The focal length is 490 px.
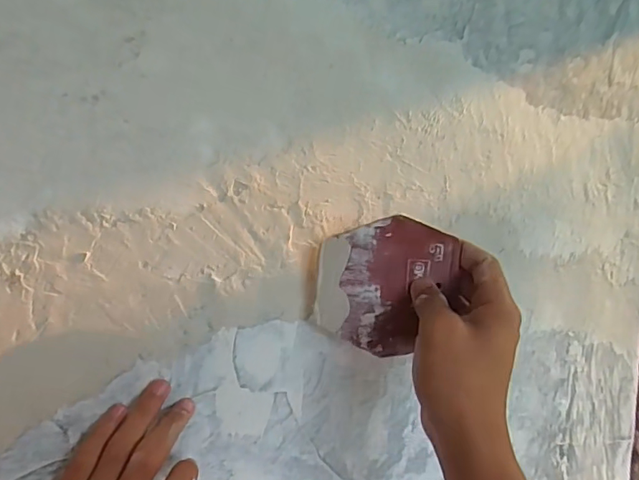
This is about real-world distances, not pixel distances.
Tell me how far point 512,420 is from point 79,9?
0.467 meters

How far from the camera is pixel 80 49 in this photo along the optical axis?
11.66 inches

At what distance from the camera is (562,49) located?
1.458 feet

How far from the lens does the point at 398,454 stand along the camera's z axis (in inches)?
15.88

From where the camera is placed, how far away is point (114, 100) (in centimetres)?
30.6

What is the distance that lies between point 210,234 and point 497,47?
28.7cm

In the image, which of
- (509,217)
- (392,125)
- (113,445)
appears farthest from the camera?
(509,217)

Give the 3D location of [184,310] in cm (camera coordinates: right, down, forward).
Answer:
(-9.1, 4.7, 32.9)

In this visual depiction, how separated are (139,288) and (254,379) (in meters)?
0.104

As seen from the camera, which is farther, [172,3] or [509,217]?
[509,217]

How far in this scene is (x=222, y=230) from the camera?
33.6 cm

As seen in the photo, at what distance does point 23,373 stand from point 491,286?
0.292 meters

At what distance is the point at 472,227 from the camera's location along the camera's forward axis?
41.4 cm

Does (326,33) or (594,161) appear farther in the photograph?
(594,161)

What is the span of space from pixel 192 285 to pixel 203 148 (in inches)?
3.66

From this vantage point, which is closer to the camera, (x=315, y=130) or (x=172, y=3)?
(x=172, y=3)

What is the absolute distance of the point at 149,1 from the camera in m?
0.310

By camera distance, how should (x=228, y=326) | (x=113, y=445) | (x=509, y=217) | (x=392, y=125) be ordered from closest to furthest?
(x=113, y=445) < (x=228, y=326) < (x=392, y=125) < (x=509, y=217)

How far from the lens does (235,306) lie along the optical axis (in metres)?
0.343

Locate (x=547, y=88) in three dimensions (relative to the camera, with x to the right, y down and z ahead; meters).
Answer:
(0.204, -0.135, 0.439)

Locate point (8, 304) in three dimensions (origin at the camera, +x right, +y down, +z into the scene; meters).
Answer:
(-0.185, 0.038, 0.290)

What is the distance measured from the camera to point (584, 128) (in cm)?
46.0

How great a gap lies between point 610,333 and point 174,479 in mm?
432
